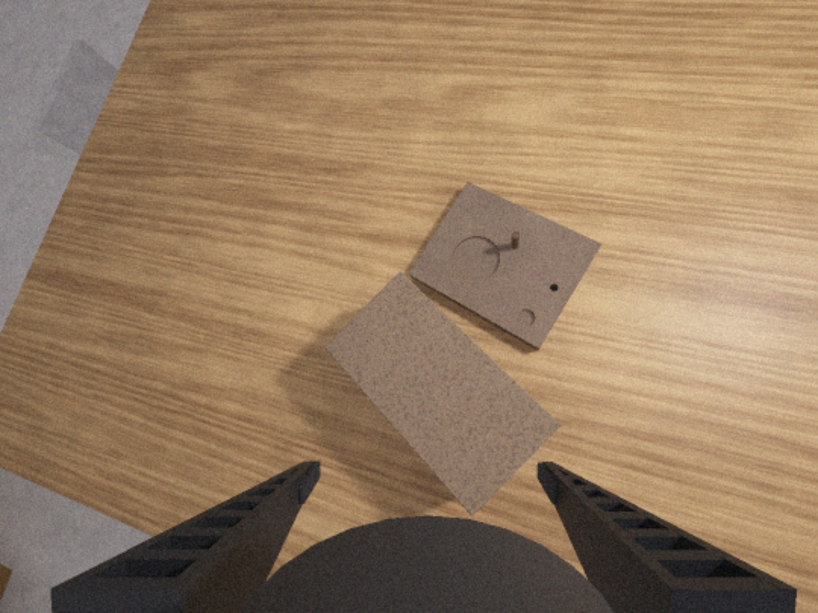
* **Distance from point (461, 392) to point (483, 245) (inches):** 6.4
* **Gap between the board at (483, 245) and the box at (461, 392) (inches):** 0.4
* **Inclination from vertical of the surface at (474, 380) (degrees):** 90
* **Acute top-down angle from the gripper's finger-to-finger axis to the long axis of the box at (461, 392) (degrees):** 45
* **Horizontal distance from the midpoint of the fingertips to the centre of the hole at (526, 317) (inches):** 4.3
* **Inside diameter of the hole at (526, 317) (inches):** 0.6
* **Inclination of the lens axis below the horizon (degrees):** 70
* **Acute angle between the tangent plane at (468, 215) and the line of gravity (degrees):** 90
